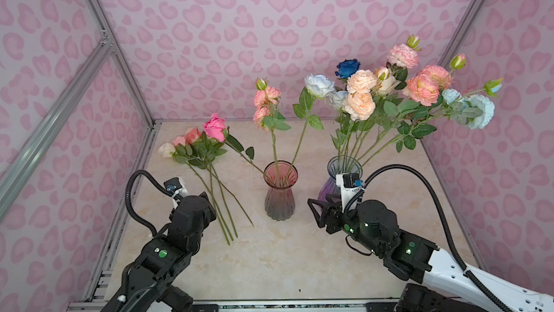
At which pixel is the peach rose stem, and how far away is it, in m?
(359, 105), 0.666 m
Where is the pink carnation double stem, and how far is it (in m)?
(400, 57), 0.676 m
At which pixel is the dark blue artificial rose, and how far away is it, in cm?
(345, 68), 76.1 cm
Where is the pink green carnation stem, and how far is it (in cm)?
(427, 88), 60.5 cm
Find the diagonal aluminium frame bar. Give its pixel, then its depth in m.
(101, 52), 0.886 m
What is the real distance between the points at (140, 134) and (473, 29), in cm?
131.6
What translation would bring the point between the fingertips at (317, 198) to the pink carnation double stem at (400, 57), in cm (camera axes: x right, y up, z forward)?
18.9, 35.7, -7.2
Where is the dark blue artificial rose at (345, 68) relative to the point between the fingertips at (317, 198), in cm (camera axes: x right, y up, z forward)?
7.9, 35.1, 1.3
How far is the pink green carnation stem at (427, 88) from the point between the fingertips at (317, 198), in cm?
37.1
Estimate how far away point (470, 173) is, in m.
0.95
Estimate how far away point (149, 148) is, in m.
1.17
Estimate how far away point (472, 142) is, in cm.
94.7
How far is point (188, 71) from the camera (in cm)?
108.1
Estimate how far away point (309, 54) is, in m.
1.03
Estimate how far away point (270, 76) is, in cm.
109.9
